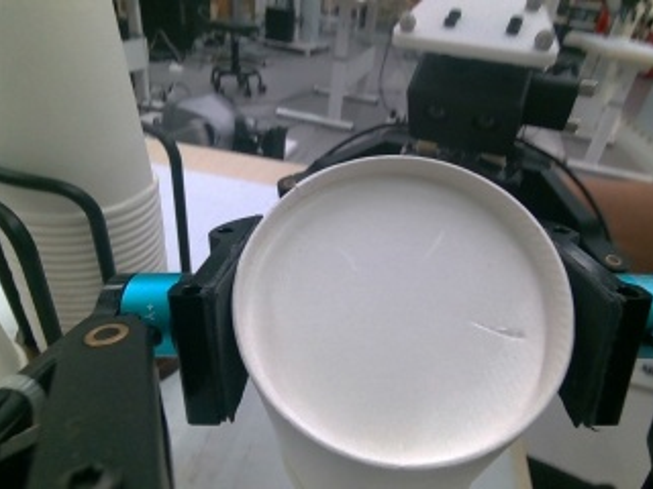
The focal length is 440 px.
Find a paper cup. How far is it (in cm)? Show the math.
Position in the image: (400, 302)
Edge pixels: (235, 322), (572, 322)
Size in the image = 572 − 235 = 337 px
Actual size ≈ 5.8 cm
Depth = focal length × actual size / size in the image = 440 × 5.8 / 337 = 7.6 cm
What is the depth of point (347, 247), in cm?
8.4
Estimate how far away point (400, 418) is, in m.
0.072
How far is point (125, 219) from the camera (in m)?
0.214
